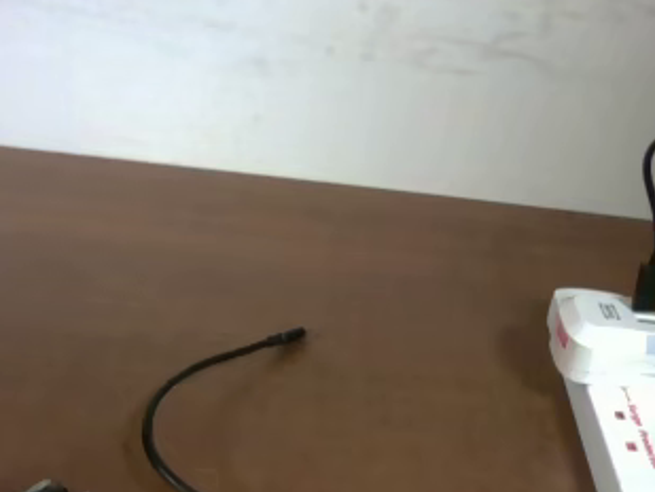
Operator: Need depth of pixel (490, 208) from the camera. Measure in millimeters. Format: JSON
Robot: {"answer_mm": 609}
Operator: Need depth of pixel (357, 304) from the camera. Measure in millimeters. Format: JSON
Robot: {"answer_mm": 454}
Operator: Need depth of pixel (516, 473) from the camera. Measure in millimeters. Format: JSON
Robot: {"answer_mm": 327}
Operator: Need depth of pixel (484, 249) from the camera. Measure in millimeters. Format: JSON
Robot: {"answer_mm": 540}
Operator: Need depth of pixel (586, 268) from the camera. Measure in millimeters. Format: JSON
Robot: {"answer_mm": 524}
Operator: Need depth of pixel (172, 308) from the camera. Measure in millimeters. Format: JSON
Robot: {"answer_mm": 438}
